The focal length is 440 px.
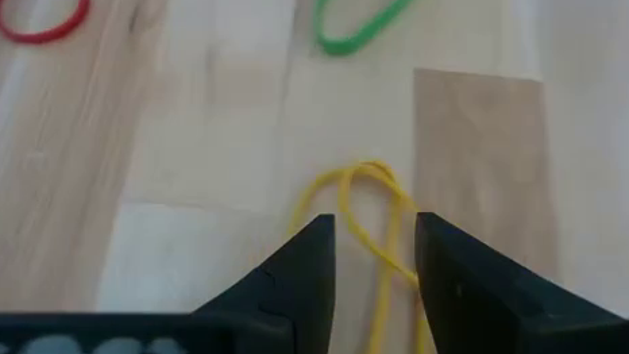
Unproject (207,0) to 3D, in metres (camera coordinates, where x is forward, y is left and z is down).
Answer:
(0.154, 0.038, -0.062)

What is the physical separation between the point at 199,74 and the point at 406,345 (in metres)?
0.10

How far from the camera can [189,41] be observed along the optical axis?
149 millimetres

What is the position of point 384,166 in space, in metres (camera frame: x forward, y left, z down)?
(0.136, -0.022, -0.003)

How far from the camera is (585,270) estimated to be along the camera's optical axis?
5.08 inches

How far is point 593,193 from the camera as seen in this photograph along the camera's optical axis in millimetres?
137

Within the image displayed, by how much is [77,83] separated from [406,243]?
11.5 centimetres

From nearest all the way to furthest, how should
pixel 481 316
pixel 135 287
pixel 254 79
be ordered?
pixel 481 316 → pixel 135 287 → pixel 254 79

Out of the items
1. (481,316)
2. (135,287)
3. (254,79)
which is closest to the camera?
(481,316)

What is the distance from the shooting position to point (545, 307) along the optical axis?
0.198ft

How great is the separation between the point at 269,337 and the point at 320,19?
0.13 metres

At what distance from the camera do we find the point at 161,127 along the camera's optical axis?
0.455 ft

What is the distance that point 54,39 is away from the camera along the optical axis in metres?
0.15

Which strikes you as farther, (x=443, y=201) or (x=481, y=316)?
(x=443, y=201)

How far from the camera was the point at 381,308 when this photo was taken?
124mm

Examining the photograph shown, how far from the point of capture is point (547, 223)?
0.437 feet

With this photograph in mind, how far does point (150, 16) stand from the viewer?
0.15 m

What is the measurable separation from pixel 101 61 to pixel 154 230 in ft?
0.20

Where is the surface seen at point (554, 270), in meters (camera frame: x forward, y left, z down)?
(0.129, -0.073, 0.028)

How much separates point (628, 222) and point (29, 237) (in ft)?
0.59

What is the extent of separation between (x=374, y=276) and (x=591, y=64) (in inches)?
4.44

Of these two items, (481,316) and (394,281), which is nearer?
(481,316)
